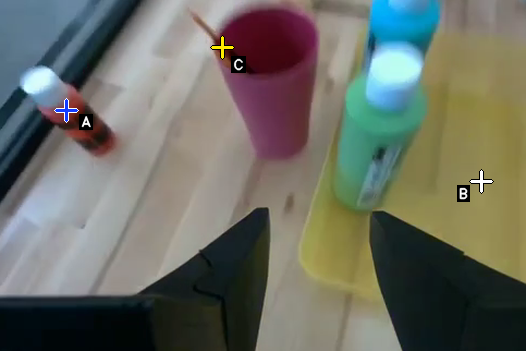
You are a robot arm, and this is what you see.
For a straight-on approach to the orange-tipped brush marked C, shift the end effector 2 in left and 2 in up.
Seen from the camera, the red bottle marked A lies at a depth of 12 in.
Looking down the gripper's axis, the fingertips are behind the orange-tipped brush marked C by 7 in.
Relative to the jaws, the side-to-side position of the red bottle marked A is 8 in left.
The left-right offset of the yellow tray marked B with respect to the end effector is 7 in right.
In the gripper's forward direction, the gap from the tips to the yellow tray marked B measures 8 in.
